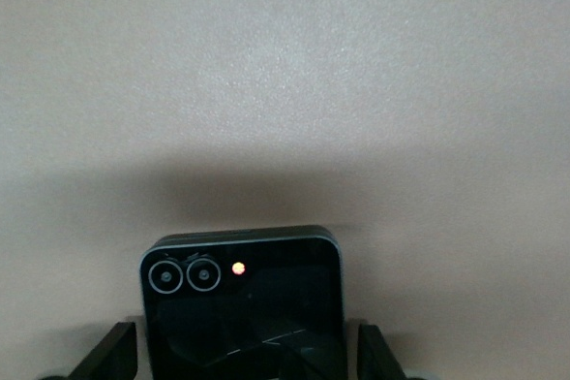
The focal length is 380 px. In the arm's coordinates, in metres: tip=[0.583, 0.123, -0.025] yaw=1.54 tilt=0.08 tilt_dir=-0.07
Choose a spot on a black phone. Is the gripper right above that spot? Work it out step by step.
Black phone: pixel (244, 312)
Going straight down, the gripper lands at: (248, 332)
Error right in the image ~ 0.001 m
Error up in the image ~ 0.025 m
Image right, in the arm's axes = (cos(yaw), sin(yaw)) = (cos(1.54), sin(1.54)) = (0.031, 1.000)
Image up, in the arm's axes = (-sin(yaw), cos(yaw)) = (-1.000, 0.031)
Move = error right * image right + error up * image up = 0.001 * (0.031, 1.000) + 0.025 * (-1.000, 0.031) = (-0.025, 0.002) m
New position = tip + move = (0.583, 0.123) + (-0.025, 0.002) = (0.558, 0.125) m
Distance to move = sqrt((-0.025)**2 + 0.002**2) = 0.025 m
Lined up (within 0.02 m)? 0.025 >= 0.02, so no
